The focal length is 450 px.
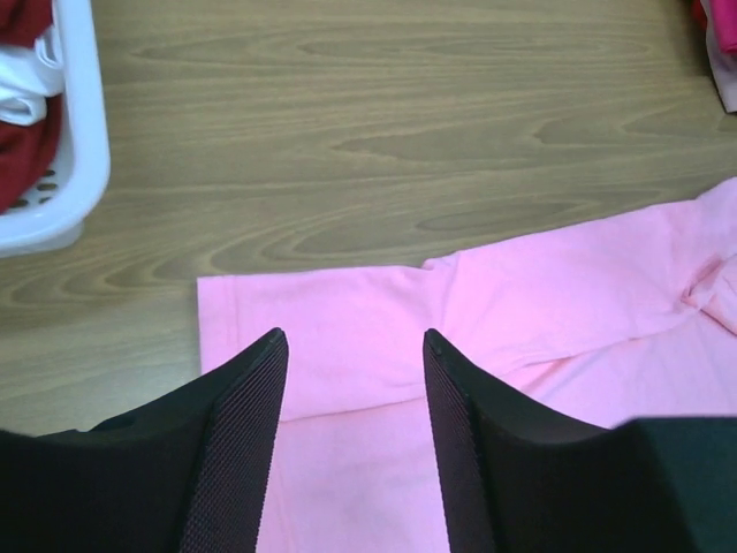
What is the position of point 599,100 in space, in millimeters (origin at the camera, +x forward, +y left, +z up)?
(445, -227, 180)

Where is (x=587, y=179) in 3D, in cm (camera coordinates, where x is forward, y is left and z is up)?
(41.1, -19.8, 9.4)

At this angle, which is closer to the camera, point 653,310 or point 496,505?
point 496,505

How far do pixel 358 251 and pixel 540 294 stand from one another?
15.1 centimetres

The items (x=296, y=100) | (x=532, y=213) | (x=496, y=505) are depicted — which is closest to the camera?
(x=496, y=505)

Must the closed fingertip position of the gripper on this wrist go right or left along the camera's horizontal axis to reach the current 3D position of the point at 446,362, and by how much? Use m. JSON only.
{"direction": "right", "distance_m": 0.025}

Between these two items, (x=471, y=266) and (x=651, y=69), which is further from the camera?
(x=651, y=69)

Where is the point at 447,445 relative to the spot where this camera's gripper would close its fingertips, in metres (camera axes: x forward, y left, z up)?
(-0.051, -0.023, -0.017)

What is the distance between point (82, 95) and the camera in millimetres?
200

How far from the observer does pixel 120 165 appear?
0.300m

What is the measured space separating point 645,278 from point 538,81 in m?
0.209

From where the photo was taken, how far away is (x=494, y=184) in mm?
379

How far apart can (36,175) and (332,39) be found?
24.4 centimetres

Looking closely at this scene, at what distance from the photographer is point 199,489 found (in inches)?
2.88

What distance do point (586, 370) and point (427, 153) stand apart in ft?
0.702

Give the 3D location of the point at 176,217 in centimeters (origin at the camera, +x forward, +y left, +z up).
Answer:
(30.0, 13.0, 4.3)

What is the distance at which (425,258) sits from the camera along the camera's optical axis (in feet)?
1.133

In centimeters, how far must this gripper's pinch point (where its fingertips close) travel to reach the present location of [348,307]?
16.4

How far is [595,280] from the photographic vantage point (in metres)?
0.378

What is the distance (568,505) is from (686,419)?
0.060 ft

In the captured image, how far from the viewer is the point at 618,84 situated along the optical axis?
0.460 m

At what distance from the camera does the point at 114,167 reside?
0.979 ft

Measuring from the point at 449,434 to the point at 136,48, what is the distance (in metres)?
0.361

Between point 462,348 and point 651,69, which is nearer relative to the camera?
point 462,348

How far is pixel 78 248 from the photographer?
0.278 meters

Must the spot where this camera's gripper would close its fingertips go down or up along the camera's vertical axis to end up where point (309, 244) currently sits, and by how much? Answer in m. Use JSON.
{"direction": "up", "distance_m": 0.045}

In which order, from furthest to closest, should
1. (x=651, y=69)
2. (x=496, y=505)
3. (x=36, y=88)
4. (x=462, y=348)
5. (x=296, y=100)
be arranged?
1. (x=651, y=69)
2. (x=296, y=100)
3. (x=462, y=348)
4. (x=36, y=88)
5. (x=496, y=505)
